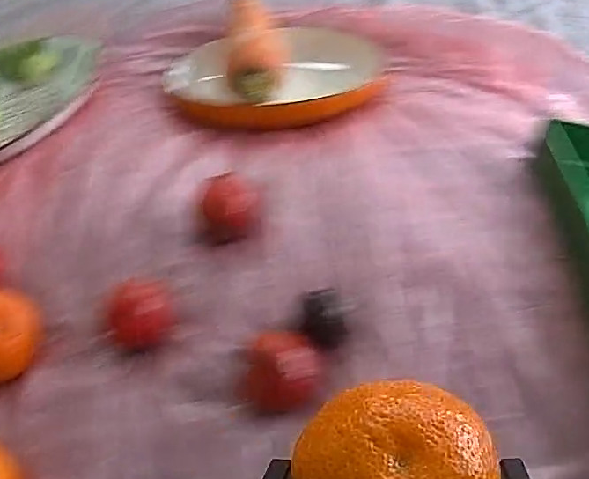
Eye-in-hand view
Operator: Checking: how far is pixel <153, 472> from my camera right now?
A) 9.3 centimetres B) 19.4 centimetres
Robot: B
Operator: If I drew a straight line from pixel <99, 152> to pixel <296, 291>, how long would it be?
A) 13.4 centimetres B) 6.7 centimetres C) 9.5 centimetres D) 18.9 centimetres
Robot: D
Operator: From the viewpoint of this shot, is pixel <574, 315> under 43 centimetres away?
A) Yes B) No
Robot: A
